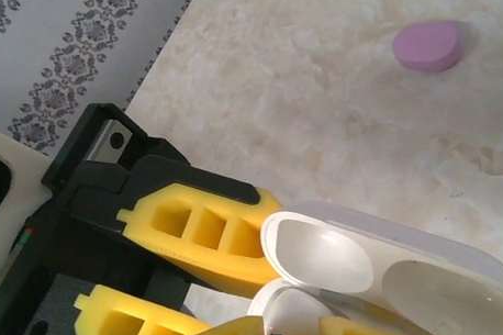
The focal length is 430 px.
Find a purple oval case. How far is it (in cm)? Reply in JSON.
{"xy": [428, 47], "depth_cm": 38.2}
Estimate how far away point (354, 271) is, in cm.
9.6
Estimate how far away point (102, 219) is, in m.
0.121
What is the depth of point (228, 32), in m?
0.582
